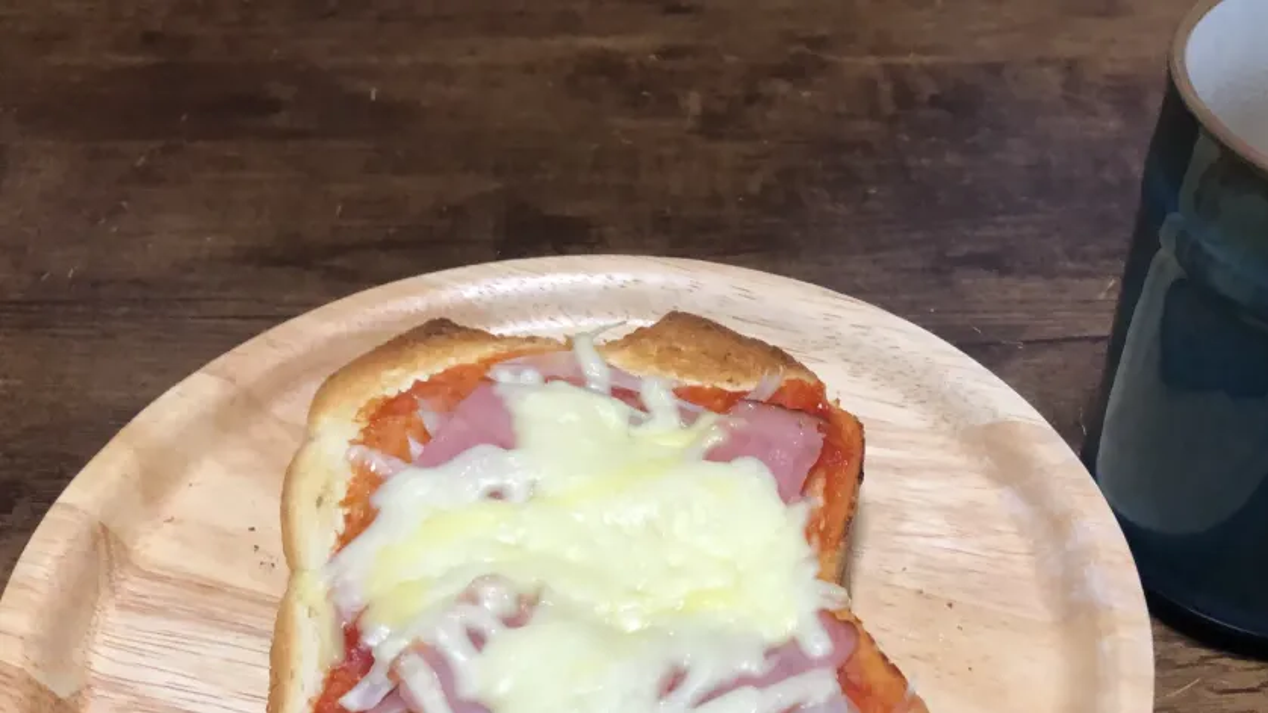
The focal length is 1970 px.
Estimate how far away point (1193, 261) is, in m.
0.359
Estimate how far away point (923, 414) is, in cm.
43.0
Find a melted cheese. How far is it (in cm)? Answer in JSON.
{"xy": [595, 589], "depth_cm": 35.8}
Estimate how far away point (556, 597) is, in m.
0.357
